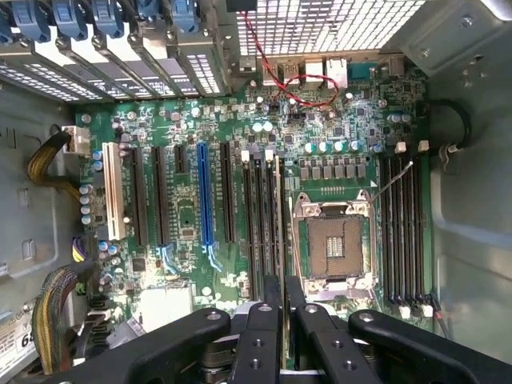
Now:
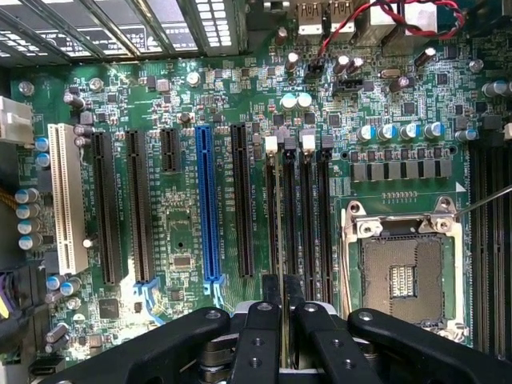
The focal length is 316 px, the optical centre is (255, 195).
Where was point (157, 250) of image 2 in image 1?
[171, 225]
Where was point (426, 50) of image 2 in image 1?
[346, 94]
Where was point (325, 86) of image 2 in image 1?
[282, 116]
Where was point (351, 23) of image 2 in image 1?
[296, 79]
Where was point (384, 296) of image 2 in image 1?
[322, 256]
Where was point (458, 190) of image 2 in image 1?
[372, 185]
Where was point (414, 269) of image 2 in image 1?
[343, 238]
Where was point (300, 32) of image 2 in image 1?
[264, 84]
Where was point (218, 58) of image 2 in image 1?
[211, 98]
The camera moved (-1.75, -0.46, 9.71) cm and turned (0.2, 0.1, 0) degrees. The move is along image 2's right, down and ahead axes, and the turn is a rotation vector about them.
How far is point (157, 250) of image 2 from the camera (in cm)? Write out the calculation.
Match in image 1: (171, 225)
Lens distortion: small
Corrected for the turn = (171, 225) rotated by (-0.2, -0.1, 0) degrees = (170, 226)
Disparity in y = 226 - 250 = -24 px
Pixels from centre = 226 - 195 = 31 px
Depth = (focal length * move down - pixels from centre * move ahead) / disparity = (316 * (-0.46) - 31 * 9.71) / (-24) = (-145.36 - 301.01) / (-24) = -446.37 / (-24) = 18.6 cm
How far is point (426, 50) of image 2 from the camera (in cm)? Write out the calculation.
Match in image 1: (346, 94)
Lens distortion: small
Corrected for the turn = (346, 94) rotated by (-0.2, -0.1, 0) degrees = (345, 95)
Disparity in x = 345 - 426 = -81 px
Pixels from centre = 345 - 255 = 90 px
Depth = (focal length * move right - pixels from centre * move ahead) / disparity = (316 * (-1.75) - 90 * 9.71) / (-81) = (-553 - 873.9) / (-81) = -1426.9 / (-81) = 17.6 cm
